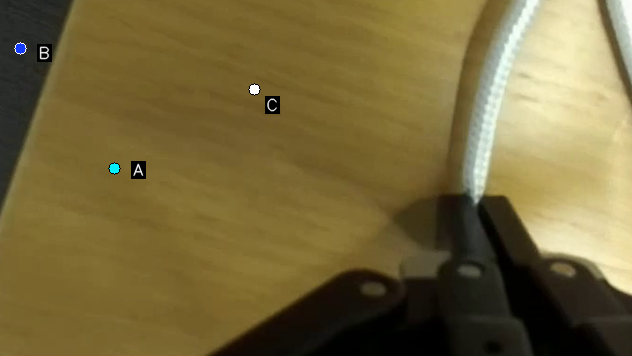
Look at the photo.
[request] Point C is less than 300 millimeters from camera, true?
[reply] Yep
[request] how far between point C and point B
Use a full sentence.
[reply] Point C and point B sit about 1165 millimeters from each other.
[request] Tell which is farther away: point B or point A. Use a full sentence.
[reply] When point B and point A are compared by camera distance, the farther is point B.
